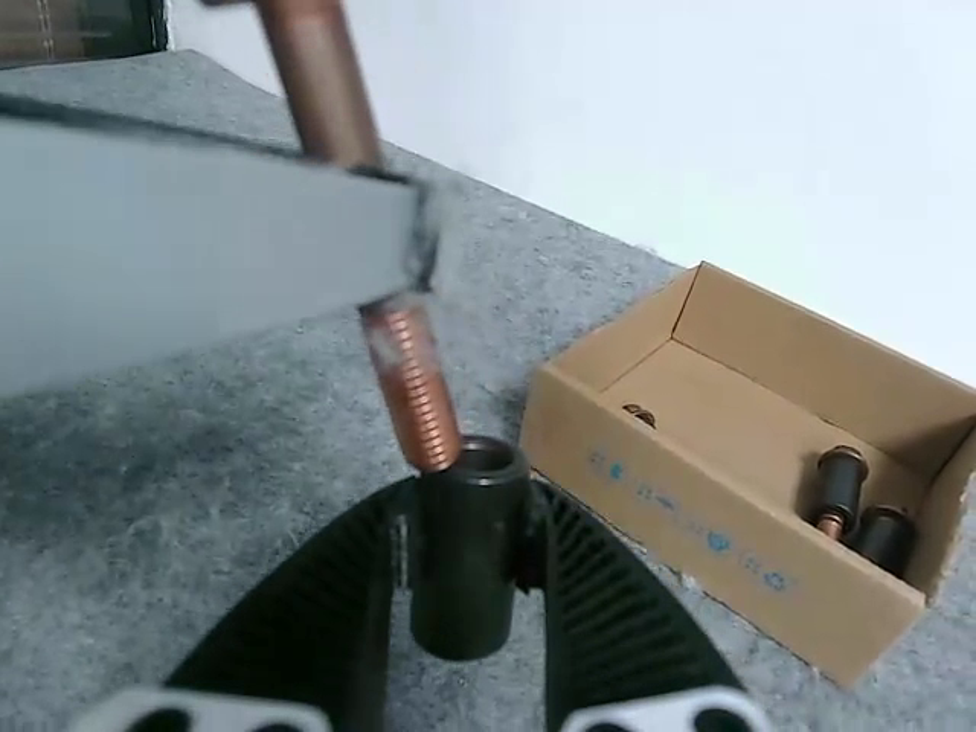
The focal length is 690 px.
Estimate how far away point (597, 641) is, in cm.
8.7
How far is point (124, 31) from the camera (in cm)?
61.4
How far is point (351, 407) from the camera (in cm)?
30.5
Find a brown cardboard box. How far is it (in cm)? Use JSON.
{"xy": [754, 385], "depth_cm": 37.3}
